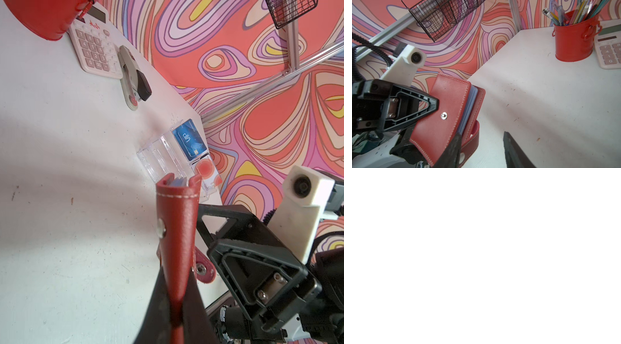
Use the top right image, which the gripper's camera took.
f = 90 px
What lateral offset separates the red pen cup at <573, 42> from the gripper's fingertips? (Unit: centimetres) 27.1 cm to the right.
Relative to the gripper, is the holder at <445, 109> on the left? Yep.
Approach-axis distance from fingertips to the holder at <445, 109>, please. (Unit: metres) 0.040 m.
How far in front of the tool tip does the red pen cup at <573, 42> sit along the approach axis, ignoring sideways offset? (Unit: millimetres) 229 mm.
